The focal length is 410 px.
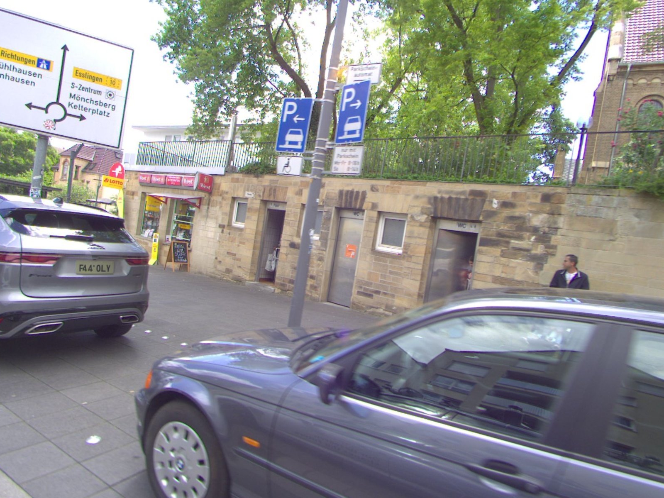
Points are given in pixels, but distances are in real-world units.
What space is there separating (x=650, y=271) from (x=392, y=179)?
5173 millimetres

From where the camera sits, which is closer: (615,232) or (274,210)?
(615,232)

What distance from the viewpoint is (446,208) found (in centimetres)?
851

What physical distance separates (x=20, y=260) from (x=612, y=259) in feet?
26.4

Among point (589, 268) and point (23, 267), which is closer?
point (23, 267)

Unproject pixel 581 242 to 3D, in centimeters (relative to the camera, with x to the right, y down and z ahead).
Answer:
(426, -10, 703)

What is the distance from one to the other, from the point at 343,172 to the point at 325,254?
5.98 metres

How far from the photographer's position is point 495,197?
7.95 m

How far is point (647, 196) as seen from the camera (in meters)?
6.57

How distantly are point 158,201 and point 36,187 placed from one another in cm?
1202

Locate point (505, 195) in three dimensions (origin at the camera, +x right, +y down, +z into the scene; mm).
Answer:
(3296, -981, 7858)

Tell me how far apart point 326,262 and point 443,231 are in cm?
302

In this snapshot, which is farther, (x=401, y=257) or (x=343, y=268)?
(x=343, y=268)

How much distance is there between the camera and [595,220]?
6940mm

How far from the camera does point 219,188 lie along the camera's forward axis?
1320 centimetres

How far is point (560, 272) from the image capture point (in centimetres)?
681

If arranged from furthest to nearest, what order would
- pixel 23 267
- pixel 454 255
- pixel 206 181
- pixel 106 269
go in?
pixel 206 181 > pixel 454 255 > pixel 106 269 > pixel 23 267

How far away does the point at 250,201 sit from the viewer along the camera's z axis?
12240mm

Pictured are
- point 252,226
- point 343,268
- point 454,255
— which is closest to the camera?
point 454,255

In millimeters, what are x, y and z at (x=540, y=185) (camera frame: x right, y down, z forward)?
(3818, -1123, 7589)

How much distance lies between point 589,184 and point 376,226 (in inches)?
166

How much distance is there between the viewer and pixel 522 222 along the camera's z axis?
25.2 ft

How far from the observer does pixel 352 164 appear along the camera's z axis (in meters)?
4.38
